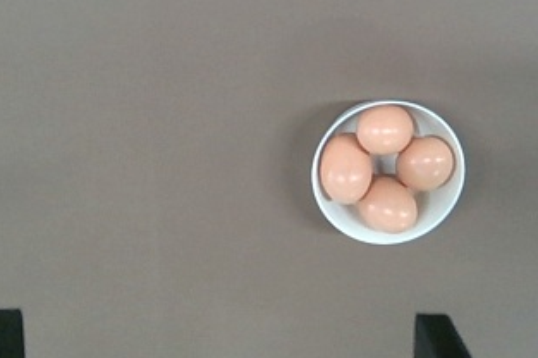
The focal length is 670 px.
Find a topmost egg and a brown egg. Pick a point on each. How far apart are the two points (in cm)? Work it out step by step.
Topmost egg: pixel (385, 126), depth: about 50.5 cm
Brown egg: pixel (427, 160), depth: about 50.8 cm
Difference in the image plane: about 4.2 cm
Depth difference = 50.8 - 50.5 = 0.3 cm
Distance = sqrt(difference in the image plane^2 + depth difference^2) = sqrt(4.2^2 + 0.3^2) = 4.2 cm
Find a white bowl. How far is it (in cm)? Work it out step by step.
Position in the image: (434, 203)
Opposite edges: (311, 172), (464, 172)
Size in the image = 464 - 311 = 153 px
Actual size: about 11.9 cm
Depth = focal length * actual size / size in the image = 670 * 11.9 / 153 = 52.1 cm
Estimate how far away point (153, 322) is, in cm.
59.6
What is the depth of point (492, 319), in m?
0.596
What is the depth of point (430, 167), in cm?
50.9
